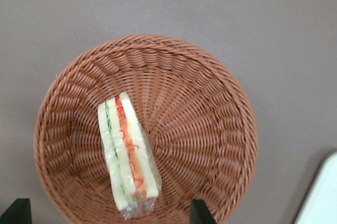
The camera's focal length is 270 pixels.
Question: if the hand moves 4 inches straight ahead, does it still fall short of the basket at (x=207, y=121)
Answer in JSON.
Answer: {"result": true}

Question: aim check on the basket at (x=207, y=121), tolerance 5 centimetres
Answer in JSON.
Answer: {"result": false}

